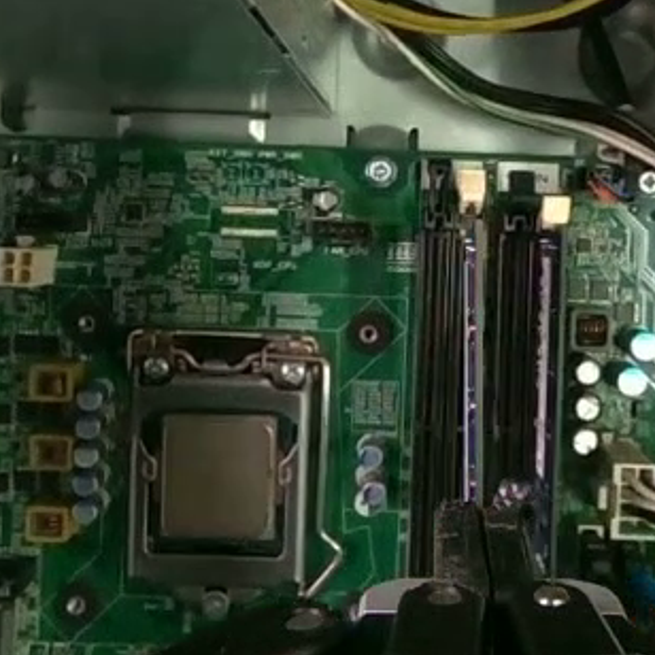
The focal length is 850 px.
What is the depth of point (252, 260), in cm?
22.5
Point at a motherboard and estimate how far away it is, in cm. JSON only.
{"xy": [126, 392], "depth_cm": 22.3}
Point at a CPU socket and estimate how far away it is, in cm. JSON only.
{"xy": [226, 413], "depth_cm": 22.0}
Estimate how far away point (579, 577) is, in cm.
21.8
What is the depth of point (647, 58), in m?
0.239
